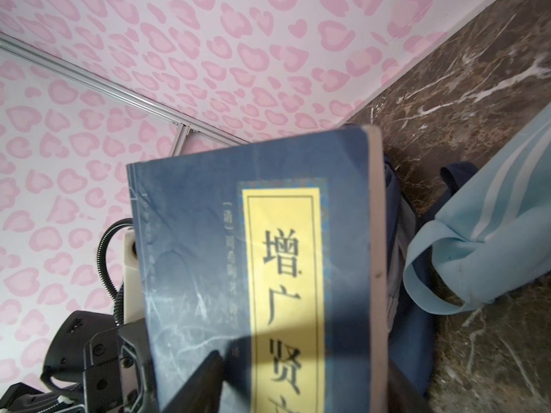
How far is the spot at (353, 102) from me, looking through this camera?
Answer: Roughly 0.552 m from the viewpoint.
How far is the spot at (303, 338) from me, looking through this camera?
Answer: Roughly 0.069 m from the viewpoint.
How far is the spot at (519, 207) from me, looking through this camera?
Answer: Roughly 0.146 m from the viewpoint.
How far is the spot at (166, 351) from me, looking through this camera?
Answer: Roughly 0.107 m from the viewpoint.
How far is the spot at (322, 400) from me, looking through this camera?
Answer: Roughly 0.068 m from the viewpoint.
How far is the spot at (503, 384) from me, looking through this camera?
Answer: Roughly 0.165 m from the viewpoint.
